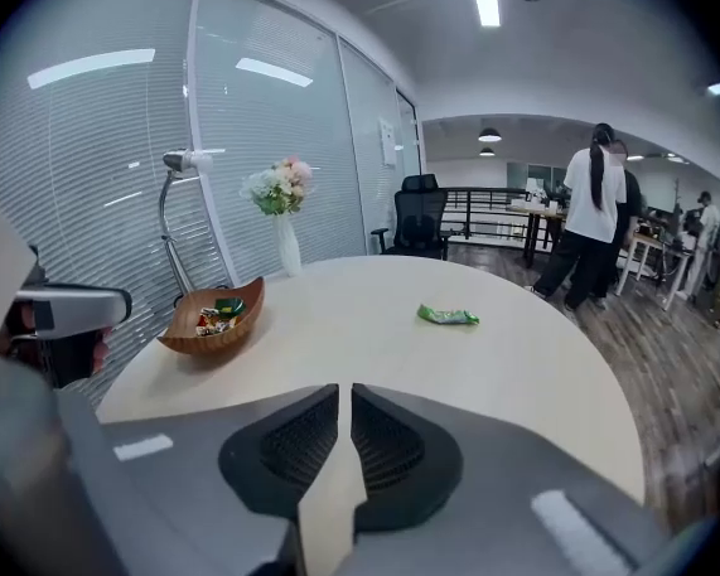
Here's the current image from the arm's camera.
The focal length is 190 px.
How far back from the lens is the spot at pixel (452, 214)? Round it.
Around 3.03 m.
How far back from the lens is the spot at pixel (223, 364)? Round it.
Around 0.28 m.
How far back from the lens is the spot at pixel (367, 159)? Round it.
Around 1.42 m.
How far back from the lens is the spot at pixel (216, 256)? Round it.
Around 0.66 m.
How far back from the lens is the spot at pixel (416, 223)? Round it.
Around 1.72 m.
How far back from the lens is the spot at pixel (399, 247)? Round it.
Around 1.80 m.
